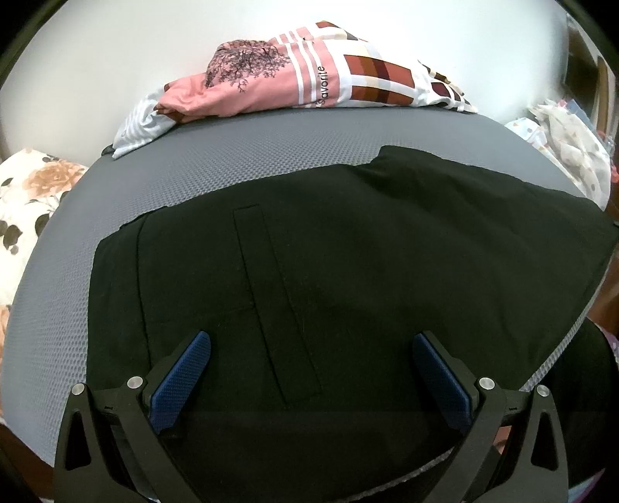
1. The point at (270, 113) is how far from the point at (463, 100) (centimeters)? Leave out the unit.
55.3
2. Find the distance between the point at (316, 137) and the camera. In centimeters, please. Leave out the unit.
28.9
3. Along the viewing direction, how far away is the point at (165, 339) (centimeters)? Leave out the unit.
9.9
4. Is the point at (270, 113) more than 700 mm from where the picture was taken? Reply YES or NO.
NO
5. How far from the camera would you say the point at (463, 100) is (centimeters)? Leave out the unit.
45.5
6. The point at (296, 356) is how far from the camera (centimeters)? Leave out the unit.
10.1
